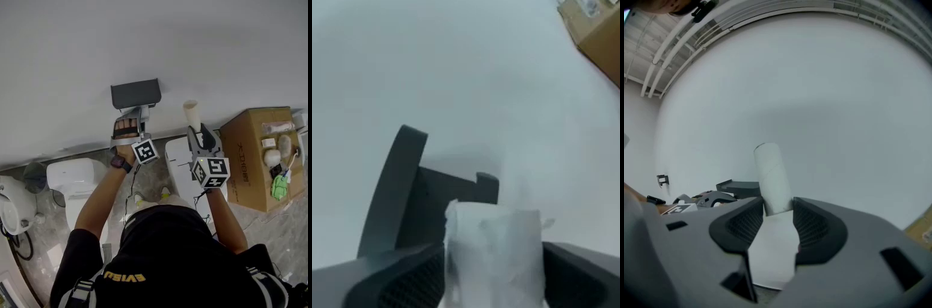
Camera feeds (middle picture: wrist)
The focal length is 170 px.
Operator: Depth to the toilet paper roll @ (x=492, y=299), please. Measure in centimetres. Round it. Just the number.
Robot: 6
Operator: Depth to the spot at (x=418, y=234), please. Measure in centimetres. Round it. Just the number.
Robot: 17
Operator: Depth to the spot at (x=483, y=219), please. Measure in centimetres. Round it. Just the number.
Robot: 7
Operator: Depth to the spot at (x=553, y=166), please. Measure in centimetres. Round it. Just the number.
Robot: 28
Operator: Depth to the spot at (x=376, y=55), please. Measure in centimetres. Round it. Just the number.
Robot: 24
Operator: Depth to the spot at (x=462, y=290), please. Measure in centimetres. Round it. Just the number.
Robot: 7
